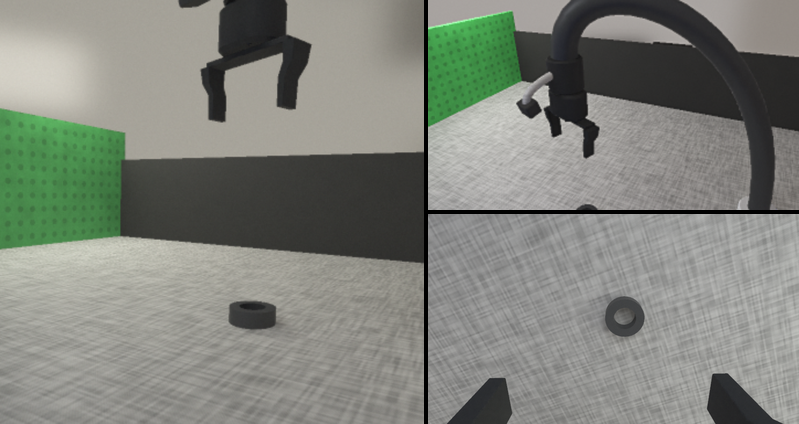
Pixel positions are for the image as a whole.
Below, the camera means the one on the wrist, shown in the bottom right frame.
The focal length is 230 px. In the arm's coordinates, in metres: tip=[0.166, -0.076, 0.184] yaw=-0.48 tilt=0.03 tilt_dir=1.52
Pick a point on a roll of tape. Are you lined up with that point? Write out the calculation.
Roll of tape: at (629, 327)
Going straight down, the gripper lands at: (610, 291)
Error right in the image ≈ 0.027 m
Error up in the image ≈ -0.049 m
Image right, in the arm's axes = (cos(yaw), sin(yaw)) = (cos(-0.48), sin(-0.48)) = (0.887, -0.462)
Image up, in the arm's axes = (-sin(yaw), cos(yaw)) = (0.462, 0.887)
Move = error right * image right + error up * image up = 0.027 * (0.887, -0.462) + (-0.049) * (0.462, 0.887) = (0.001, -0.056) m
Goal = tip + move = (0.166, -0.076) + (0.001, -0.056) = (0.167, -0.132) m
Distance to move = sqrt(0.001^2 + (-0.056)^2) = 0.056 m
Lined up (within 0.02 m)? 0.056 >= 0.02, so no
